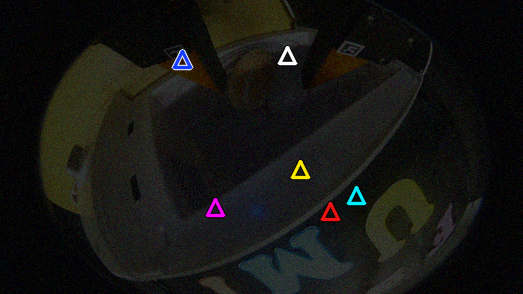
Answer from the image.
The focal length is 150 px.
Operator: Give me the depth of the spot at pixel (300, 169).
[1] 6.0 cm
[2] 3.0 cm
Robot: [1]
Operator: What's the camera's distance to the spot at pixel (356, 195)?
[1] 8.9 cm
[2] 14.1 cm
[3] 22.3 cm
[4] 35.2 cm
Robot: [4]
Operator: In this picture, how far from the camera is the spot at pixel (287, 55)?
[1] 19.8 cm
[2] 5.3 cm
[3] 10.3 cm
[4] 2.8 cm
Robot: [1]
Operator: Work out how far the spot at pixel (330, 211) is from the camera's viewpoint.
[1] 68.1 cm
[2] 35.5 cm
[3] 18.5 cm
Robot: [2]
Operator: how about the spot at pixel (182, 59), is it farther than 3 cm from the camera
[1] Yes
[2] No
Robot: [1]
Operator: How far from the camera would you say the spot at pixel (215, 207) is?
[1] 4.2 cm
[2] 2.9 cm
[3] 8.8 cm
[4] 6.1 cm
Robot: [4]
